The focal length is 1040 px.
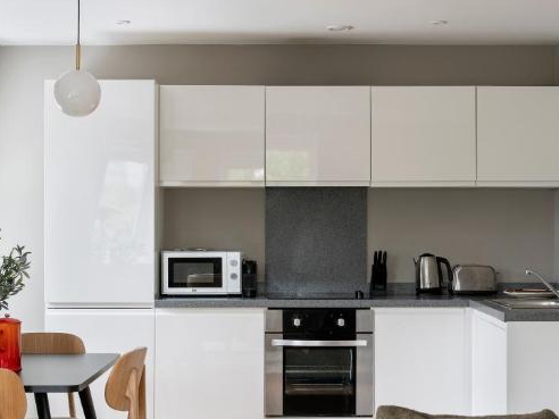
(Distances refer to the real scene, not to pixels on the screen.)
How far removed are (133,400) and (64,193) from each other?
2340 millimetres

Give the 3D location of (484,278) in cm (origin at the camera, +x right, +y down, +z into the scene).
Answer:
(134, 45, 679)

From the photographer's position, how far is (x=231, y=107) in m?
6.61

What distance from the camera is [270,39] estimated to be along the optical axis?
684 centimetres

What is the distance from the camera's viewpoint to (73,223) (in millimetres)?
6432

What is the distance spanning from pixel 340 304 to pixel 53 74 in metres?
2.50

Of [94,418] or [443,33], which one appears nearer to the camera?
[94,418]

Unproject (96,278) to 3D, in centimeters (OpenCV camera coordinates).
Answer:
(-113, 43, 641)

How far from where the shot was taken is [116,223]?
6.44 metres

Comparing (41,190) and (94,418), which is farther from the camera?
(41,190)

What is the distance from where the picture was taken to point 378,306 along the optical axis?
6378 mm

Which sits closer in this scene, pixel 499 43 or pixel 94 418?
pixel 94 418

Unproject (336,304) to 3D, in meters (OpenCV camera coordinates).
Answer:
(0.35, 0.58, 6.38)

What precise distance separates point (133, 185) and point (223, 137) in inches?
25.5

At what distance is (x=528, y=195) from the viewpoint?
7.09 meters

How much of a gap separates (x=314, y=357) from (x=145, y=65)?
7.38ft

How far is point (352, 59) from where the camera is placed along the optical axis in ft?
23.1

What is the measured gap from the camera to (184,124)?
6.60 meters

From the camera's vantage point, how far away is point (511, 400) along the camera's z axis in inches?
213

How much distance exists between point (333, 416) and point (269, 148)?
173cm

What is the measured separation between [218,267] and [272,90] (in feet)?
3.83
